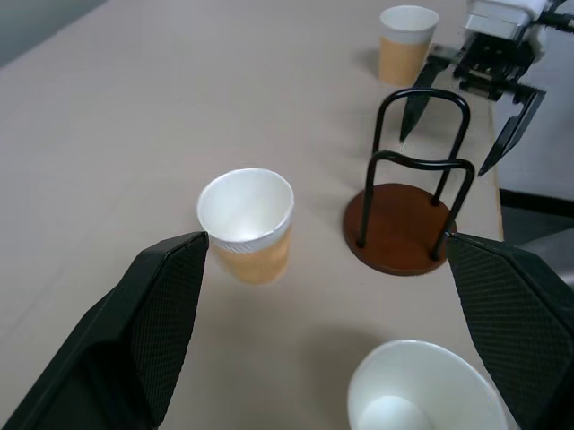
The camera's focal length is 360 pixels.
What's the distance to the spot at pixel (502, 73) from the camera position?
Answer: roughly 28.2 centimetres
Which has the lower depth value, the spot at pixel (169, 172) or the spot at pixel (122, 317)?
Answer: the spot at pixel (122, 317)
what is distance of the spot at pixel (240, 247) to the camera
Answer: roughly 24.4 centimetres
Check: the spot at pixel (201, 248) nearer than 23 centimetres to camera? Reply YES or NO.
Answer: YES
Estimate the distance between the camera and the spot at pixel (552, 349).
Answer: roughly 6.2 centimetres
